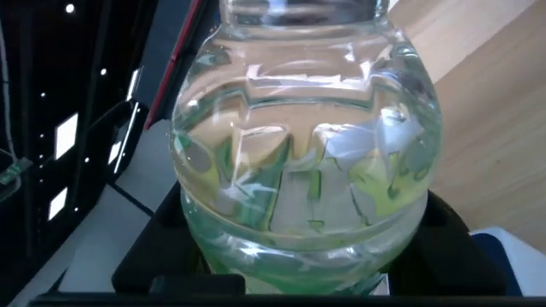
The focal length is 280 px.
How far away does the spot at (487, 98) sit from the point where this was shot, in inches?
around 12.9 in

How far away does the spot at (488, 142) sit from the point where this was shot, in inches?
around 11.6 in

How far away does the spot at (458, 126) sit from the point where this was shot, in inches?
around 13.5 in

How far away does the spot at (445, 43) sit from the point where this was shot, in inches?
around 15.1 in

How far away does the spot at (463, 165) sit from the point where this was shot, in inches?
around 12.1 in

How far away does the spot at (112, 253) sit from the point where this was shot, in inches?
around 30.0 in

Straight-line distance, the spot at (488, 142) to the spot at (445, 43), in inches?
around 6.6 in

